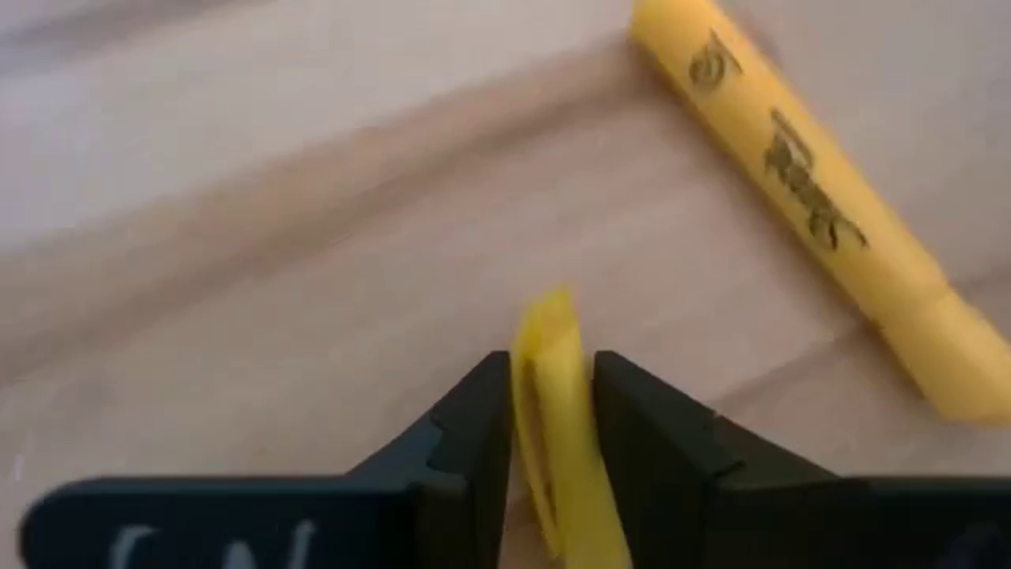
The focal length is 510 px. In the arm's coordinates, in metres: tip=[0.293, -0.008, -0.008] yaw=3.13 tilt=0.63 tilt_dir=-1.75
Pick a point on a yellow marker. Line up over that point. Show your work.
Yellow marker: pixel (550, 414)
Spot straight below the gripper: (557, 378)
Error right in the image ≈ -0.002 m
Error up in the image ≈ -0.008 m
Image right, in the arm's axes = (cos(yaw), sin(yaw)) = (cos(3.13), sin(3.13)) = (-1.000, 0.012)
Image up, in the arm's axes = (-sin(yaw), cos(yaw)) = (-0.012, -1.000)
Move = error right × image right + error up × image up = -0.002 × (-1.000, 0.012) + (-0.008) × (-0.012, -1.000) = (0.002, 0.008) m
Goal = tip + move = (0.293, -0.008) + (0.002, 0.008) = (0.295, 0.000) m
Distance to move = √(0.002² + 0.008²) = 0.008 m
Already lined up (within 0.02 m)? 0.008 < 0.02, so yes
